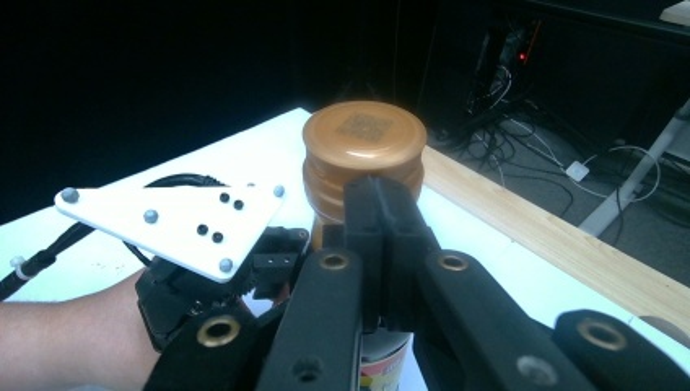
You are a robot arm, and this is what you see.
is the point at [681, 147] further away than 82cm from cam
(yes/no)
yes
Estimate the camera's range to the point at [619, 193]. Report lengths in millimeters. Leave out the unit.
1395
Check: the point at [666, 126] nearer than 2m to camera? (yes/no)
yes
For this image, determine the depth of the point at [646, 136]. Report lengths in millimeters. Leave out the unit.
1335
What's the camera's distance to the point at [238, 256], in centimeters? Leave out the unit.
15.3
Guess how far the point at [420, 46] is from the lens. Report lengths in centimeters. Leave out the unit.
157.2
